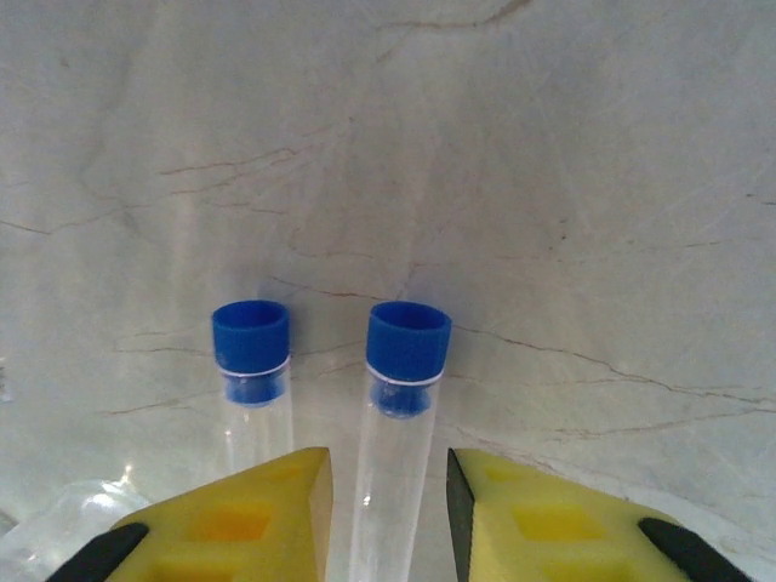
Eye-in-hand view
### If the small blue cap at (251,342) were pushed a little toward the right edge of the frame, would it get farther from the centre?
No

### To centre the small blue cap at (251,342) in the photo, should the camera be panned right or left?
Left

